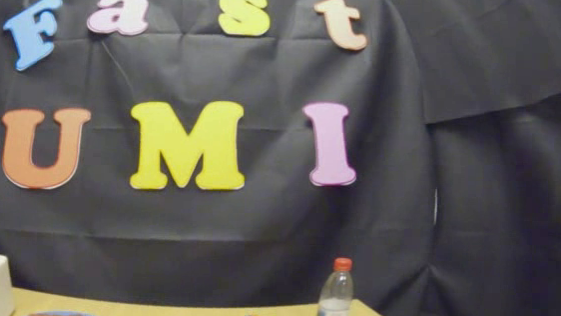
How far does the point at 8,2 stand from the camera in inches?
32.17

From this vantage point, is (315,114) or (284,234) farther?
(315,114)

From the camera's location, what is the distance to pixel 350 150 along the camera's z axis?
110.3cm

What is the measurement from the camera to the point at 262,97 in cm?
106.6

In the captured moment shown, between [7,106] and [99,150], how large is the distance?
15.85 inches

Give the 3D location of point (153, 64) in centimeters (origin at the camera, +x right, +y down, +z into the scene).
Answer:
(-39.9, -36.4, 96.8)

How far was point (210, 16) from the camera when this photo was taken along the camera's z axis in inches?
41.97

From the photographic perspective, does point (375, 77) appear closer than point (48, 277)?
No

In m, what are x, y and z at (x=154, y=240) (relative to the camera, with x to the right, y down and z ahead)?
(-0.366, 0.283, 0.873)

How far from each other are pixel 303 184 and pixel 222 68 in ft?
1.68

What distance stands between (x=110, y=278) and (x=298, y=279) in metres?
0.60

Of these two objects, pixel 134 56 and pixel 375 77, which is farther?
pixel 375 77

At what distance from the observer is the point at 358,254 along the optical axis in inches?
41.35

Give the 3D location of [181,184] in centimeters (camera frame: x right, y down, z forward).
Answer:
(-29.8, 9.1, 93.5)

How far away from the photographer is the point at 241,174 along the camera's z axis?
99.7 centimetres

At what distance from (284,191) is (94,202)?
59.4 cm

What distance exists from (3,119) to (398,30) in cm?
158.1

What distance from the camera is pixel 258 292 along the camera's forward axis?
93.8 cm

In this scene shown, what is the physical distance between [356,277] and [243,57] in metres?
0.94

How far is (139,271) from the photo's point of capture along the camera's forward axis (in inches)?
33.11

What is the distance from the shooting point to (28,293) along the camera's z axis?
59.7cm
